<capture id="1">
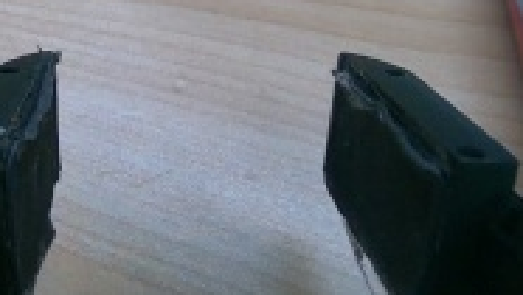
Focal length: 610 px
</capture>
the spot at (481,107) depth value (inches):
6
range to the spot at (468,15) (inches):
6
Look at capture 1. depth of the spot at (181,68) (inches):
6
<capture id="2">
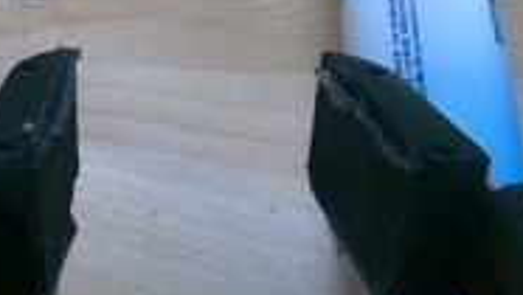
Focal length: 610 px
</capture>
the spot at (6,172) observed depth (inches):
3
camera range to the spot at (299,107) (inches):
8
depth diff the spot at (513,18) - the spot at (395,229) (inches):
5
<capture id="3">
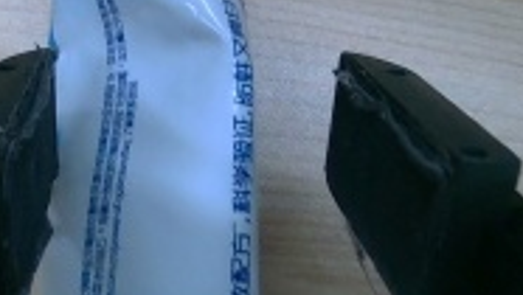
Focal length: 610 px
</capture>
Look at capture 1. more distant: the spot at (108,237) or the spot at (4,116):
spot at (108,237)
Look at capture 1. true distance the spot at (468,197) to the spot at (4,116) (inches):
2
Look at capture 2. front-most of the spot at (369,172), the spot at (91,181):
spot at (369,172)
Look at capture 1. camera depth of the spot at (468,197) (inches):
3
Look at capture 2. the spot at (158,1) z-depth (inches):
9
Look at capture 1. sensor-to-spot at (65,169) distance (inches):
5
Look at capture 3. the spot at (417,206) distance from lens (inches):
3
